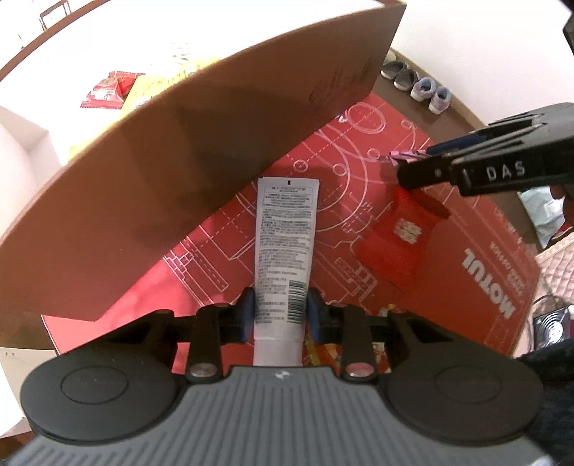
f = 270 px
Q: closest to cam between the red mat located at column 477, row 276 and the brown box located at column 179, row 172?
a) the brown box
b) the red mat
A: a
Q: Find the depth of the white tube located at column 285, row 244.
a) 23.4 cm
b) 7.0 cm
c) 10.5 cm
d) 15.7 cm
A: d
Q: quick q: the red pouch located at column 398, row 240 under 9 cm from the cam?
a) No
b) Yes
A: a
